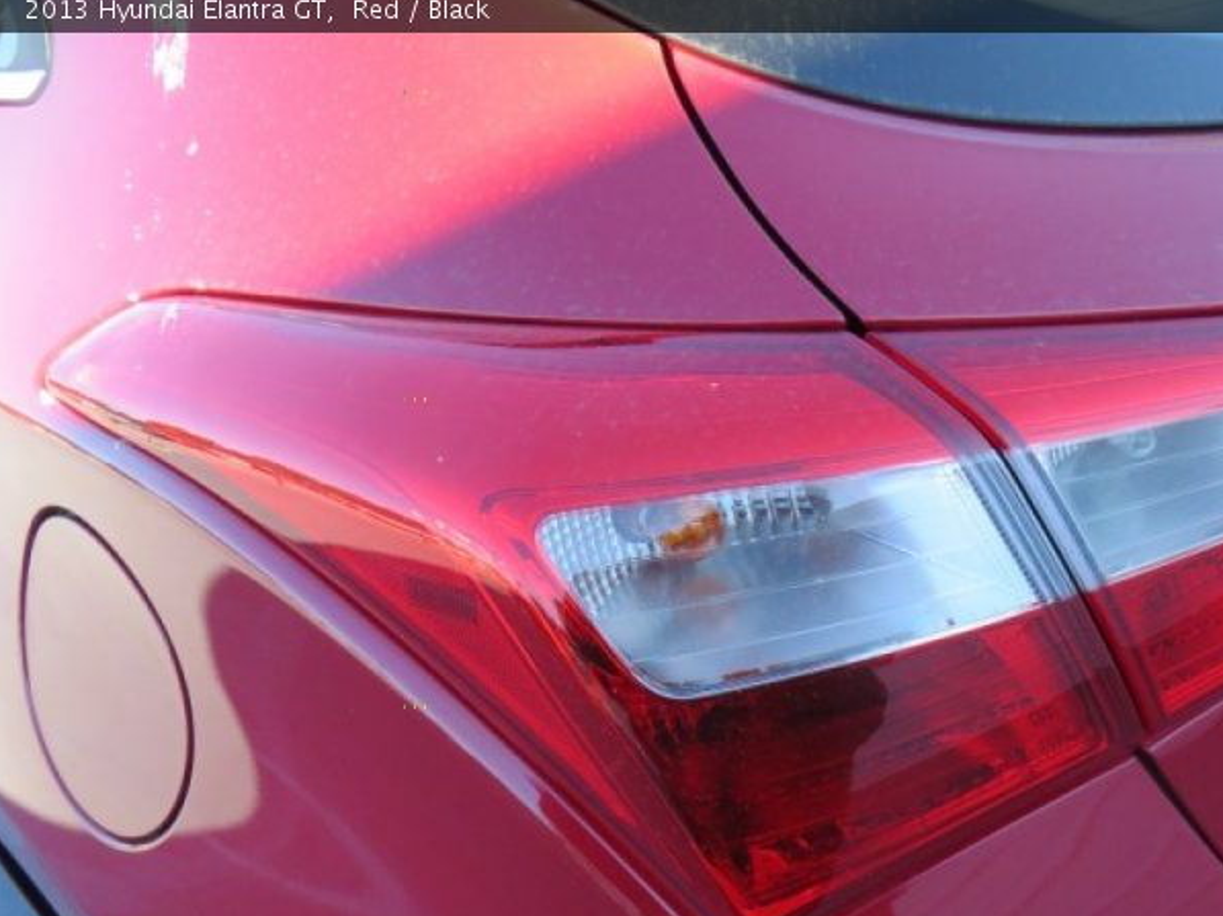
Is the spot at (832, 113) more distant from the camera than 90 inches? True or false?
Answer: false
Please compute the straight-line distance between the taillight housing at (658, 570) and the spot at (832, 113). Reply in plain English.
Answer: They're about 8.7 inches apart.
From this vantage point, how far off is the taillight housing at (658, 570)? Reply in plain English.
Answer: The taillight housing at (658, 570) sits about 37.8 inches away.
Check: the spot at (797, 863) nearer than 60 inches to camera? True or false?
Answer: true
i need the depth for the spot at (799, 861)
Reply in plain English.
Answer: Maybe 38.9 inches.
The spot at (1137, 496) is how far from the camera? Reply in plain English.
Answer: Estimated at 39.0 inches.
